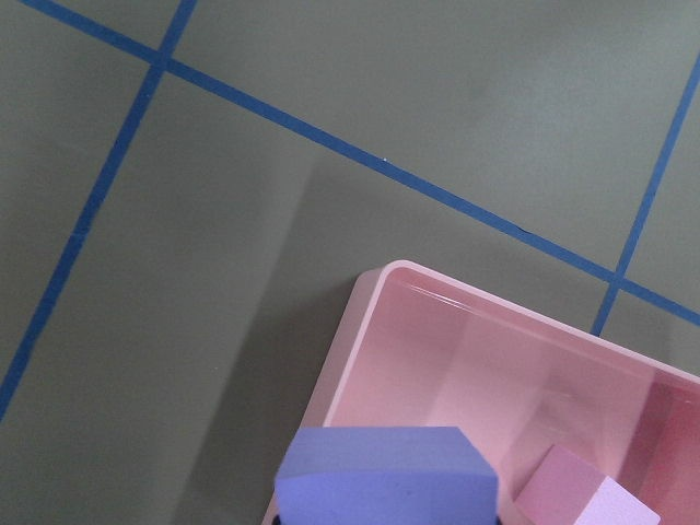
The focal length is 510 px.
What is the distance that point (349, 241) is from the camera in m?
0.391

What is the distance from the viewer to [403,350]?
399mm

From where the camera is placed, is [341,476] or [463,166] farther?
[463,166]

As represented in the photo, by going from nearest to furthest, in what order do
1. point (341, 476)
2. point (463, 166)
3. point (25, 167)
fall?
point (341, 476) < point (25, 167) < point (463, 166)

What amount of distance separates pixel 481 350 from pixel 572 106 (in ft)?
0.705

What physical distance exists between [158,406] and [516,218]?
1.030 feet

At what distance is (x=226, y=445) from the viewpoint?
381mm

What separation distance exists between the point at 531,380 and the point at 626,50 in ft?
0.945

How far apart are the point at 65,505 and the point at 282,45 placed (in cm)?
37.1

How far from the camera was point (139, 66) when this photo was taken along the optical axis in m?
0.360

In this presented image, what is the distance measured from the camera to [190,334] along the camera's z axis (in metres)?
0.374

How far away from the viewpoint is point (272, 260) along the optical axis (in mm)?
382

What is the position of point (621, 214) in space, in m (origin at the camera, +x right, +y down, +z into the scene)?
(0.231, -0.042, 0.432)

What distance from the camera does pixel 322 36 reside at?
382 millimetres

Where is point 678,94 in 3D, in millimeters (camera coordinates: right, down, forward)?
(284, -147, 436)

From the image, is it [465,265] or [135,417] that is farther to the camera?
[465,265]

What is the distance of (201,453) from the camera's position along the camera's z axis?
378 mm

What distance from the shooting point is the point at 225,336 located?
378 millimetres

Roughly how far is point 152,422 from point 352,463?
0.277 meters

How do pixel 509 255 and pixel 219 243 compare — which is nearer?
pixel 219 243

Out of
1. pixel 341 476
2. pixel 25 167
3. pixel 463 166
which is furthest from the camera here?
pixel 463 166

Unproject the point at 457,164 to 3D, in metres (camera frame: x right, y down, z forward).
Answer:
(0.086, -0.080, 0.404)

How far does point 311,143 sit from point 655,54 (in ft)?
1.007
